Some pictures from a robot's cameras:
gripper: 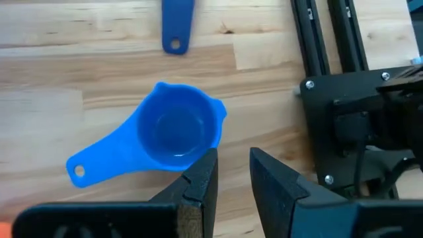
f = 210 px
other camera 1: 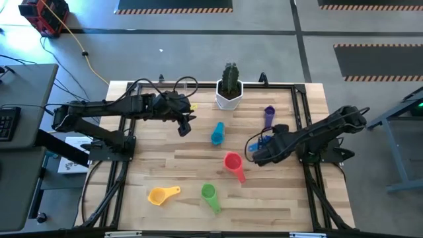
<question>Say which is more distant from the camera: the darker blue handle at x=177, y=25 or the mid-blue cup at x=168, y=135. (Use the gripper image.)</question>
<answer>darker blue handle</answer>
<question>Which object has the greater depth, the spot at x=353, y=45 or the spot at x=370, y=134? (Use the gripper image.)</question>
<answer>spot at x=353, y=45</answer>
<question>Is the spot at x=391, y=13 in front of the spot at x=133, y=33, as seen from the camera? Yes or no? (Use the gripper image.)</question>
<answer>No</answer>
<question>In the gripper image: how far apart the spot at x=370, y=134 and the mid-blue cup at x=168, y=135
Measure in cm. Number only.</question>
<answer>18.3</answer>
